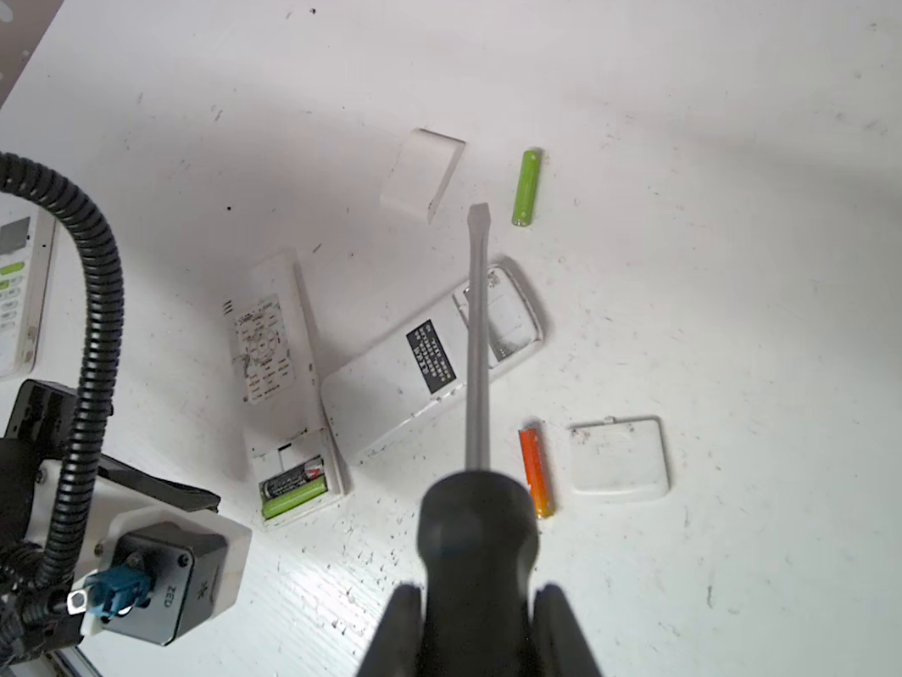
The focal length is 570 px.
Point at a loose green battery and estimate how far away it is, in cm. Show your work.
Pixel: (528, 187)
Edge pixels: (520, 227), (535, 147)
Size in pixels = sqrt((535 - 520)^2 + (227 - 147)^2) = 81 px
Actual size ≈ 4.7 cm
Distance = focal length * actual size / size in pixels = 570 * 4.7 / 81 = 33.1 cm
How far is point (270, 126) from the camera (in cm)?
43.5
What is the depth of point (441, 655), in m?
0.069
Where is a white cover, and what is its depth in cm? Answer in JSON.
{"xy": [619, 456], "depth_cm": 28.4}
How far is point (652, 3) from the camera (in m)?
0.354
